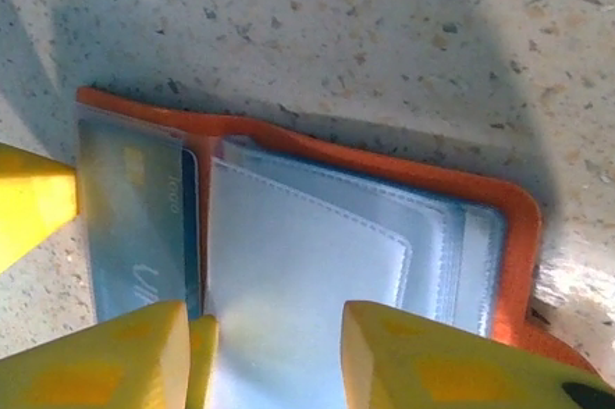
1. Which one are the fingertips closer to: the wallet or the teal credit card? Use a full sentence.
Considering the wallet and the teal credit card, the one nearest the gripper tips turns out to be the wallet.
